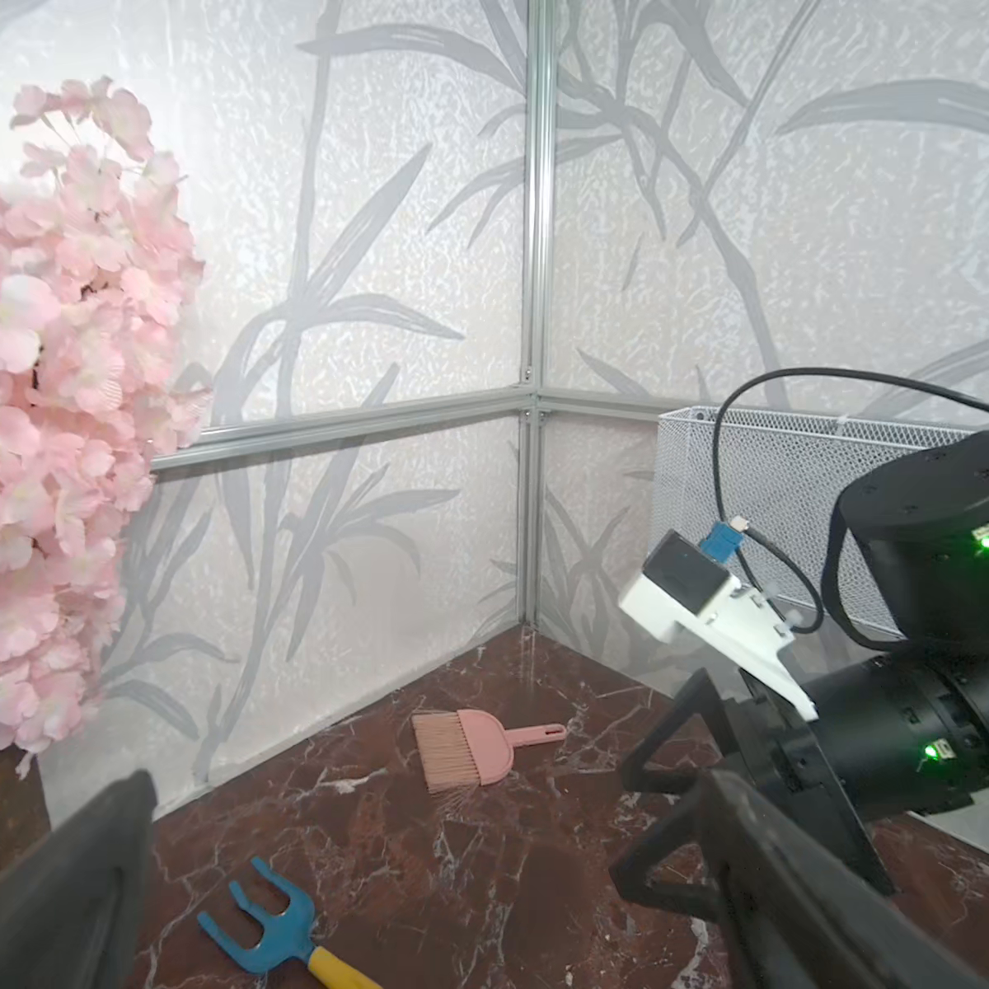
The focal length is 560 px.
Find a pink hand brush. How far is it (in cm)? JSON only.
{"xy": [464, 743], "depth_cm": 70.8}
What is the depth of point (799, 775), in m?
0.222
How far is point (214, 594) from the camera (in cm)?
67.0
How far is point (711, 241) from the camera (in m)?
0.716
